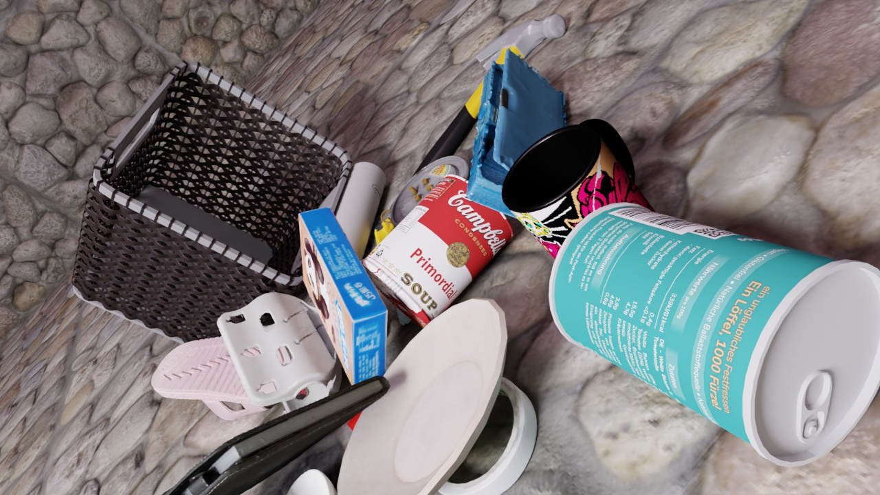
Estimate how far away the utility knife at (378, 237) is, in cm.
70.8
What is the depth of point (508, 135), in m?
0.575
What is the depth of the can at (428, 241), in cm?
57.9
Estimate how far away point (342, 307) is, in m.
0.556
